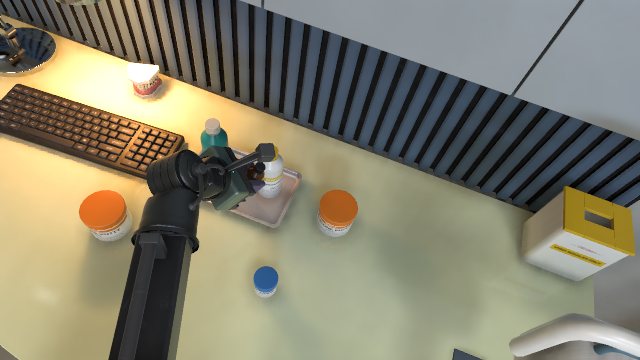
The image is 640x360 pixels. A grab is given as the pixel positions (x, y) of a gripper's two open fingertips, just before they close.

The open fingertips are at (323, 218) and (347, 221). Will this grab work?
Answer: No

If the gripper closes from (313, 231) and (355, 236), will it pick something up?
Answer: No

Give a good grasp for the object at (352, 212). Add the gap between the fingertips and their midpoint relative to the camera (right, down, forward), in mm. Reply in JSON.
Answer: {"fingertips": [[316, 208], [356, 219]], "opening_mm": 90, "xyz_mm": [36, 75, 906]}

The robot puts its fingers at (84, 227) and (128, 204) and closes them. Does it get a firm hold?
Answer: Yes

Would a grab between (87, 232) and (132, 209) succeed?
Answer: Yes

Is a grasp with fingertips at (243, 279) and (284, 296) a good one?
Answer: Yes

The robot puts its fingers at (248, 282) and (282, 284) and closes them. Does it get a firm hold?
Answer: Yes

